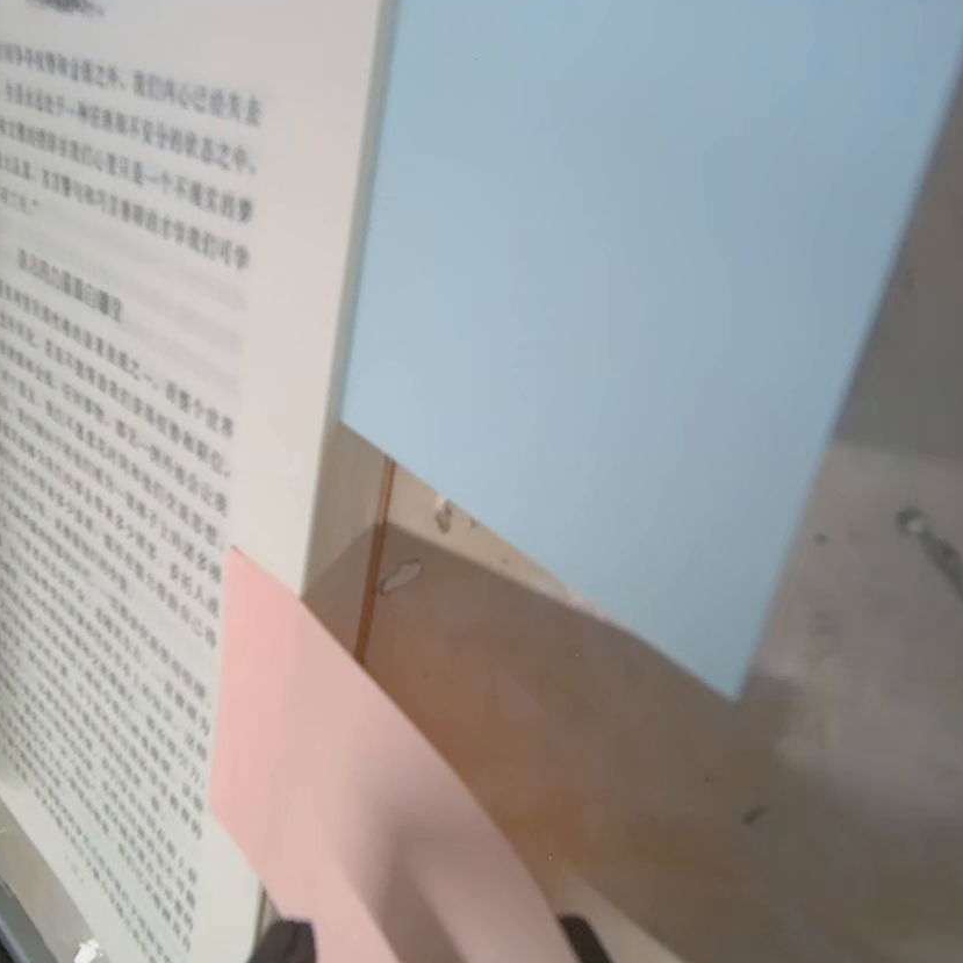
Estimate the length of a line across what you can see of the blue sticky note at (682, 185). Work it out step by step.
Physical size ≈ 5.2 cm
Endpoints: (389, 82), (892, 260)
Apparent size = sqrt((892 - 389)^2 + (260 - 82)^2) = 534 px
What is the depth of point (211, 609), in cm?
12.3
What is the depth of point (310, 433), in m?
0.100
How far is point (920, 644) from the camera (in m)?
0.072
